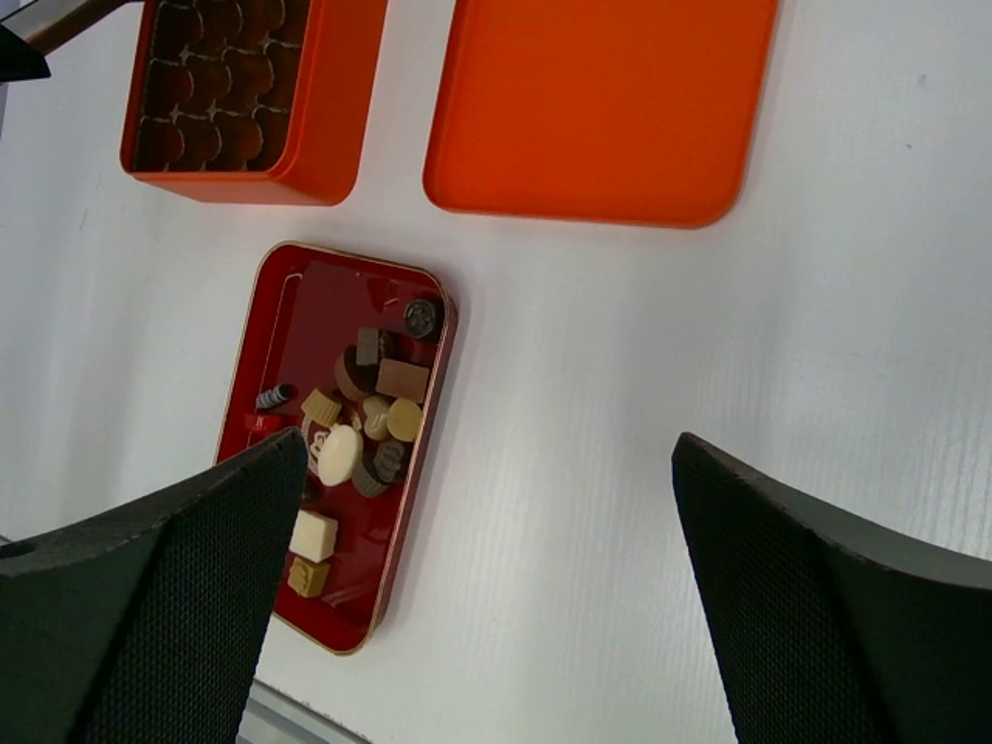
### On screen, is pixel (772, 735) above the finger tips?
no

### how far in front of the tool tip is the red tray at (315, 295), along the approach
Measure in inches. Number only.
8.9

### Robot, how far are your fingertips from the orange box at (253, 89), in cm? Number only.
35.8

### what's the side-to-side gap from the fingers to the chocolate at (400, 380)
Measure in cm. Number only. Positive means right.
-5.5

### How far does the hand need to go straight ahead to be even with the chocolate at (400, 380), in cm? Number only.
14.2

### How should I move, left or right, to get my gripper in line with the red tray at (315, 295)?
left

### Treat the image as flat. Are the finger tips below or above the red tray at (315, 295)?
below

